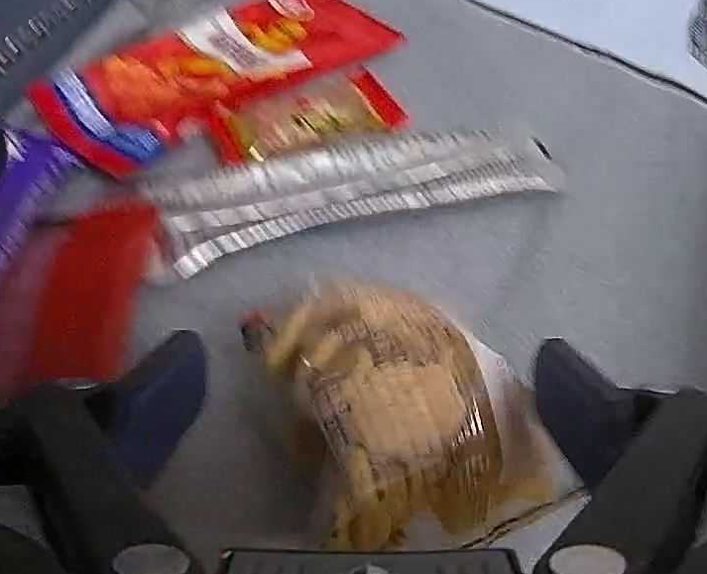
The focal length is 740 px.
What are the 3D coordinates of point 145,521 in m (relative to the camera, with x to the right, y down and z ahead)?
(-0.020, 0.023, 0.068)

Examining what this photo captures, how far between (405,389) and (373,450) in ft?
0.041

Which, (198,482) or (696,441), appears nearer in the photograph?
(696,441)

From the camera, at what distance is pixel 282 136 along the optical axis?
0.810ft

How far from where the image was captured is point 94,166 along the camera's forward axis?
0.235m

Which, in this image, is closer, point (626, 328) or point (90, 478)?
point (90, 478)

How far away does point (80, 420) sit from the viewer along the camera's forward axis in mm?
87

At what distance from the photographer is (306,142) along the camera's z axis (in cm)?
24.9

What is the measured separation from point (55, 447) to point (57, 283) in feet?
0.425

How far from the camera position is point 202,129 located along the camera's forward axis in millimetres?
251

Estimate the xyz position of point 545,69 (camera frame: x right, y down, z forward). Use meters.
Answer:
(0.084, -0.093, 0.303)

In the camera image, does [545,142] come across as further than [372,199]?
Yes

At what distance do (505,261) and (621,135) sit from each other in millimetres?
91

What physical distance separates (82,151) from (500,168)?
14.7 centimetres

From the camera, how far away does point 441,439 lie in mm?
127

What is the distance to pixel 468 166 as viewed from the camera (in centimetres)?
25.7

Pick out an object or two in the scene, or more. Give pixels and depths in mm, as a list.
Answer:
- cookie bag [394, 418]: 126 mm

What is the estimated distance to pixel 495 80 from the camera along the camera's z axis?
0.293 m
